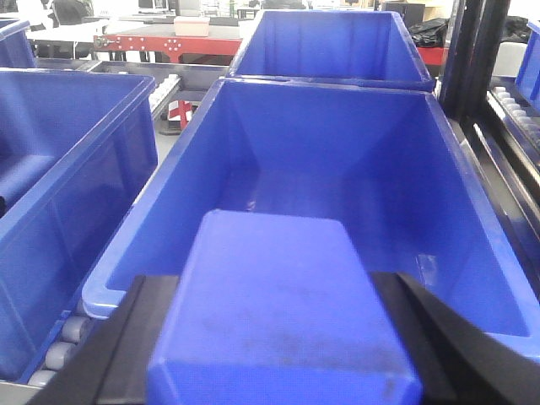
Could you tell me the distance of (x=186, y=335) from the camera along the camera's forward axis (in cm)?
6.4

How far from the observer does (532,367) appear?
7.2 cm

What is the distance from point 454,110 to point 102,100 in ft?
2.60

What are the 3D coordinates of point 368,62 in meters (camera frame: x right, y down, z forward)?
(0.255, -0.330, 1.092)

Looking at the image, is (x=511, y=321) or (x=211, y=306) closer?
(x=211, y=306)

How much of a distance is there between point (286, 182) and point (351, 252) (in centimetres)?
65.9

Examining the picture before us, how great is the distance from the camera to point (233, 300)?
74mm

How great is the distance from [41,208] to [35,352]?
0.553 feet

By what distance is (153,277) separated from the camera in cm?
9.8

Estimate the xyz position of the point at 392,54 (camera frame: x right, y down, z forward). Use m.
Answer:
(0.285, -0.312, 0.977)

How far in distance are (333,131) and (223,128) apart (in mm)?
190

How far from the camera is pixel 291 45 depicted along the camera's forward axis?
1.08 m

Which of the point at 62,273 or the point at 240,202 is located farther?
the point at 240,202

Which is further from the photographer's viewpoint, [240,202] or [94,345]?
[240,202]

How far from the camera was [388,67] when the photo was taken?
100.4 centimetres

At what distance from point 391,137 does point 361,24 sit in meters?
0.47

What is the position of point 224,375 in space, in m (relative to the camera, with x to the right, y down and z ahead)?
(-0.006, 0.026, 0.059)

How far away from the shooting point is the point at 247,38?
89.1cm

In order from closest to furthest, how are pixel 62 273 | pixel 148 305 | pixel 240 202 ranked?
pixel 148 305 < pixel 62 273 < pixel 240 202

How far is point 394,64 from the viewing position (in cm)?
94.4

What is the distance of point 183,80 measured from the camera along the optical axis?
1.21 m

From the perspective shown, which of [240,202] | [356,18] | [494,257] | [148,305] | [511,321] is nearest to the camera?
[148,305]

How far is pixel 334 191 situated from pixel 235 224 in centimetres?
64.4
